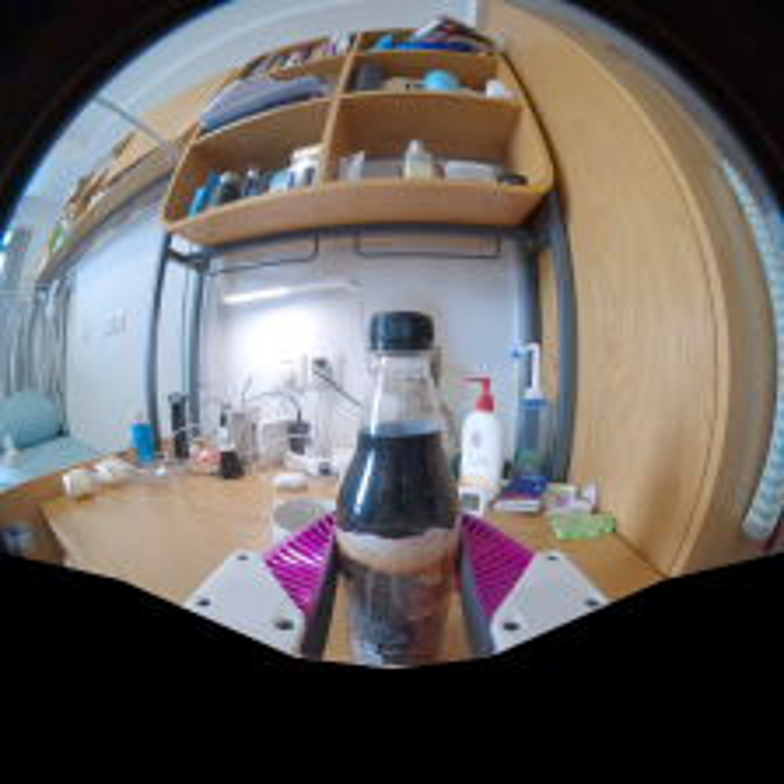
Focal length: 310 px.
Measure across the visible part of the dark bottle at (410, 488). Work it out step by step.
Actual span ≈ 4.3 cm
Opposite edges: (341, 488), (453, 488)
Span in pixels = 453 − 341 = 112 px
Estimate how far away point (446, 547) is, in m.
0.107
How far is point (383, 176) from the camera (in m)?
0.671
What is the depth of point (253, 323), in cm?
72.8
